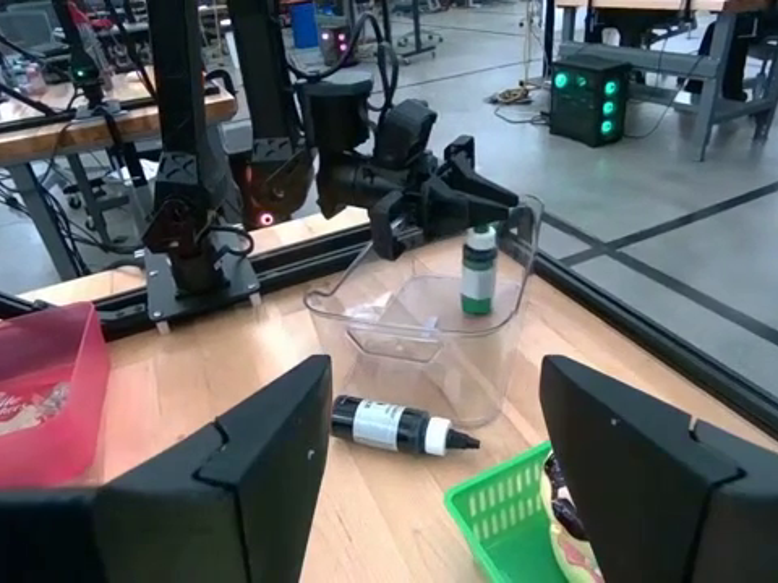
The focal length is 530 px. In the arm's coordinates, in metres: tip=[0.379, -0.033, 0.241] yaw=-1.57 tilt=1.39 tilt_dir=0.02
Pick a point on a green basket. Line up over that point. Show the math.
Green basket: pixel (495, 504)
Where the gripper would land: below the image
Offset right in the image: about 0.028 m
Offset up in the image: about 0.132 m
Image right, in the arm's axes = (cos(yaw), sin(yaw)) = (cos(-1.57), sin(-1.57)) = (0.001, -1.000)
Image up, in the arm's axes = (-sin(yaw), cos(yaw)) = (1.000, 0.001)
Move = offset right * image right + offset up * image up = 0.028 * (0.001, -1.000) + 0.132 * (1.000, 0.001) = (0.132, -0.028) m
New position = tip + move = (0.379, -0.033) + (0.132, -0.028) = (0.511, -0.061) m
Length of the move = sqrt(0.132^2 + (-0.028)^2) = 0.135 m
Lined up before moving (within 0.02 m)? 0.135 >= 0.02, so no
